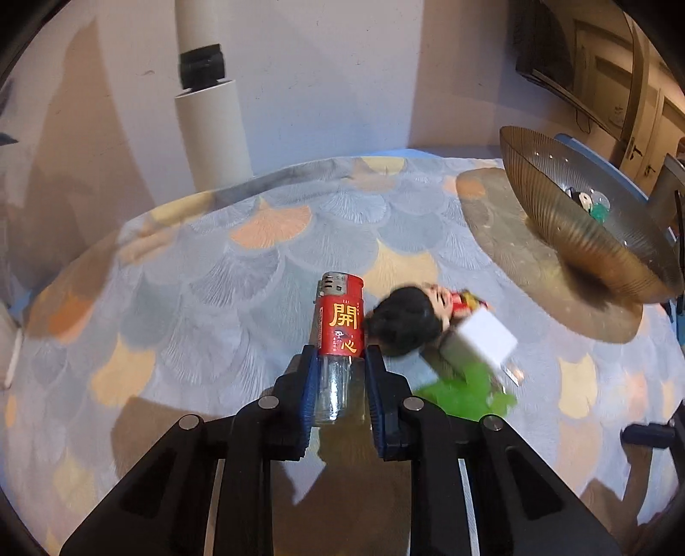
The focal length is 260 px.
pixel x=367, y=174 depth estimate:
21.8 centimetres.
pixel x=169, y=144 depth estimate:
18.7 centimetres.
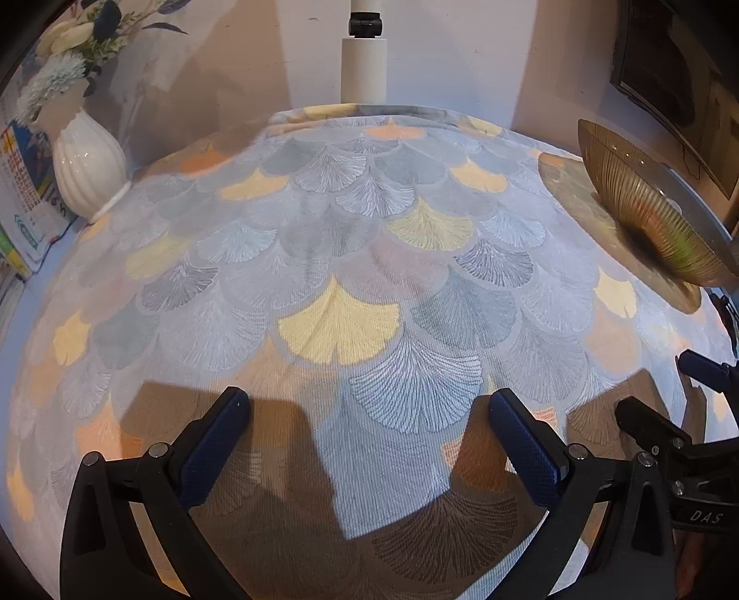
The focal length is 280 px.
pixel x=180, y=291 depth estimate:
13.6 centimetres.
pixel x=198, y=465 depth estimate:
6.4 centimetres.
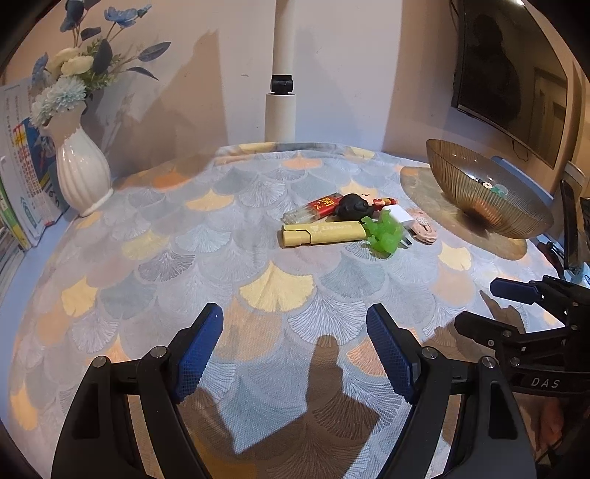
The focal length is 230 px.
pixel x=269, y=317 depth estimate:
14.9 centimetres.
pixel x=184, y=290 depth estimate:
15.8 centimetres.
